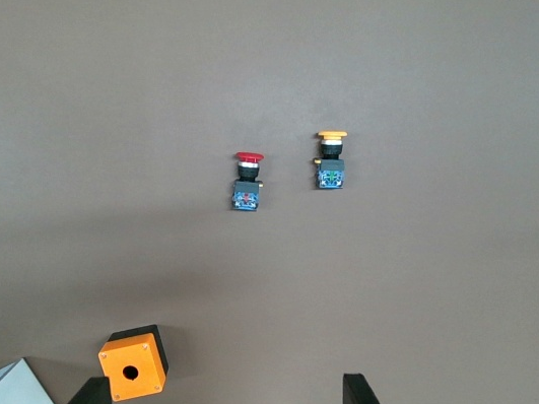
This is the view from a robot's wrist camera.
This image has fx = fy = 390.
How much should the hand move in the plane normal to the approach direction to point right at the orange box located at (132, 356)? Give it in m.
It's 0.151m to the left and 0.144m down.
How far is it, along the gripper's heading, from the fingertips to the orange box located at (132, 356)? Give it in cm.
Close to 36.0cm.
